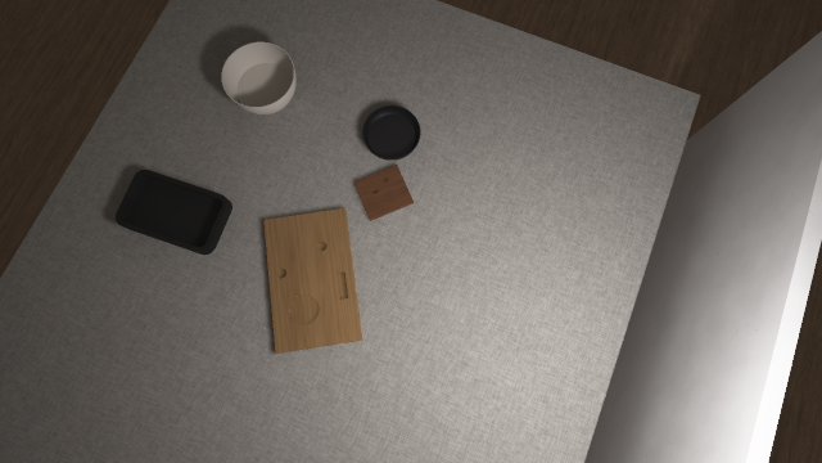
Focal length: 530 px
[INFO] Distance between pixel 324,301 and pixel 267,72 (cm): 40.7
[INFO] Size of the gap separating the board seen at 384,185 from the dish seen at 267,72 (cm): 17.3
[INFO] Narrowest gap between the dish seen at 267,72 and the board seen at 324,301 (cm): 17.6
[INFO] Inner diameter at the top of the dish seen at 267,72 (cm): 11.6
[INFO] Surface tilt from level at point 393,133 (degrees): 0
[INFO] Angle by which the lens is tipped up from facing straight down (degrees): 14
